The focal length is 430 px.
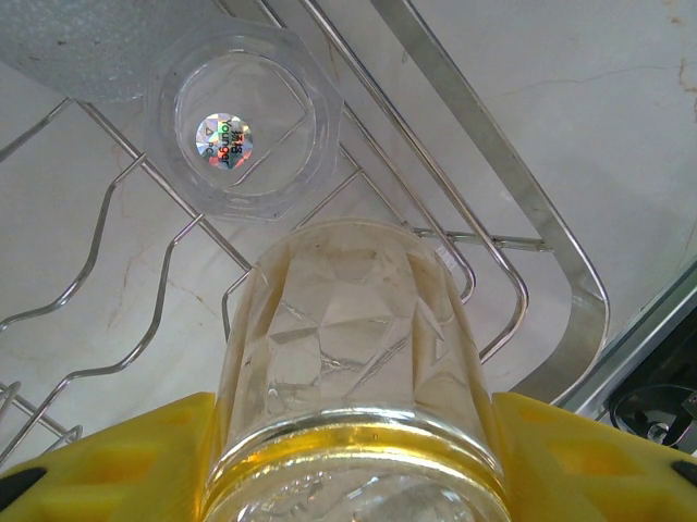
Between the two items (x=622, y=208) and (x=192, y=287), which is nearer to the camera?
(x=192, y=287)

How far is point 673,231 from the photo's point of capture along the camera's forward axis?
241 mm

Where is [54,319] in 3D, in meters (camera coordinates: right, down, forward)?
(-0.136, 0.027, 0.197)

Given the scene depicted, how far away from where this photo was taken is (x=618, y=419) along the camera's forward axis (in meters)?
0.259

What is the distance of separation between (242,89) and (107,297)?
0.116 meters

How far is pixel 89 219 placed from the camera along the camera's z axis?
0.620 ft

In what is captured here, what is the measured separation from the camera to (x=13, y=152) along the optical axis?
178 mm

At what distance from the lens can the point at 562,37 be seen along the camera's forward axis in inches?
8.05

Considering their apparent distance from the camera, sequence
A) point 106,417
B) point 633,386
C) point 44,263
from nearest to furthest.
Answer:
1. point 44,263
2. point 106,417
3. point 633,386

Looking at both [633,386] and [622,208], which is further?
[633,386]

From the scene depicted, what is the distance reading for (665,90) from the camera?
0.220m

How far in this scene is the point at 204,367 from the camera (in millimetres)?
214

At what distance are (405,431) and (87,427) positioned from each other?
0.209m

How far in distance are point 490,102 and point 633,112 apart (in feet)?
0.262

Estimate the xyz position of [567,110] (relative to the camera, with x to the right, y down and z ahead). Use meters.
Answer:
(0.110, -0.076, 0.214)

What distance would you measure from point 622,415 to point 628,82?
19.2 cm

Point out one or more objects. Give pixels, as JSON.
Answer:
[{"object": "dish rack", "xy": [566, 272]}, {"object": "clear cup", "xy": [245, 136]}]

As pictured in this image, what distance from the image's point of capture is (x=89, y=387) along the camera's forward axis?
0.207 metres
